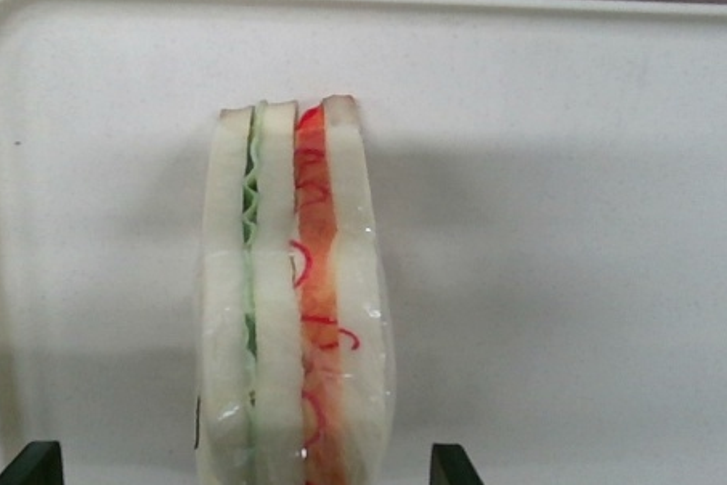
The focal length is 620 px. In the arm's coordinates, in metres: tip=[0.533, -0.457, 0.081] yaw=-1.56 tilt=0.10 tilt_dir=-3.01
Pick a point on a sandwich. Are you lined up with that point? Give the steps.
Sandwich: pixel (294, 357)
Spot straight below the gripper: (251, 451)
Error right in the picture ≈ 0.012 m
Error up in the picture ≈ 0.026 m
Picture right, in the arm's axes = (cos(yaw), sin(yaw)) = (cos(-1.56), sin(-1.56)) = (0.011, -1.000)
Picture up, in the arm's axes = (-sin(yaw), cos(yaw)) = (1.000, 0.011)
Move = error right · picture right + error up · picture up = 0.012 · (0.011, -1.000) + 0.026 · (1.000, 0.011) = (0.026, -0.012) m
Goal = tip + move = (0.533, -0.457) + (0.026, -0.012) = (0.559, -0.469) m
Length of the move = √(0.026² + (-0.012)²) = 0.029 m
Lined up (within 0.02 m)? 0.029 ≥ 0.02, so no
